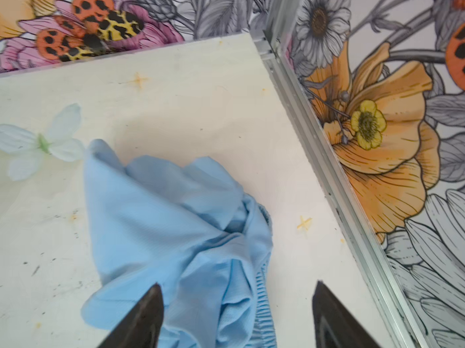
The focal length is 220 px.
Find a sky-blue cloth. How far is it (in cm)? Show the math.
Pixel: (180, 230)
Edge pixels: (92, 247), (271, 250)
Span in the image = √((271 − 92)² + (250 − 247)²) = 179 px
Real span ≈ 15.4 cm
Depth = focal length × real span / span in the image = 220 × 15.4 / 179 = 18.9 cm
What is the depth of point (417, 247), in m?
0.287
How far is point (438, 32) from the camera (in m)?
0.208
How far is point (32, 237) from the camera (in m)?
0.251
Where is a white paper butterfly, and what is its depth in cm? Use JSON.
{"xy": [25, 145], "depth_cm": 28.4}
